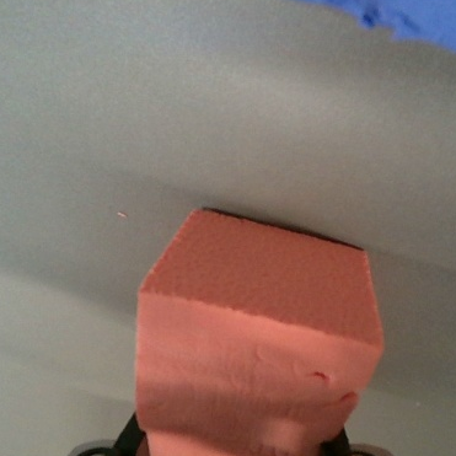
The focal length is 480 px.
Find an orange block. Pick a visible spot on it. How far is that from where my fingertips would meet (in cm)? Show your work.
Where the fingertips would meet: pixel (239, 437), depth ≈ 16.4 cm
Orange block: pixel (261, 332), depth ≈ 10.7 cm
Ahead = object depth − fingertip depth = 10.7 − 16.4 = -5.7 cm
Right of the fingertips ≈ 0.8 cm
Down from the fingertips ≈ -4.5 cm
Distance = √(ahead² + right² + down²) = √((-5.7)² + 0.8² + (-4.5)²) = 7.3 cm
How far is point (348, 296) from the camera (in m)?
0.12
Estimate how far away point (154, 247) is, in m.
0.18
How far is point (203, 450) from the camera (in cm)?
12.8
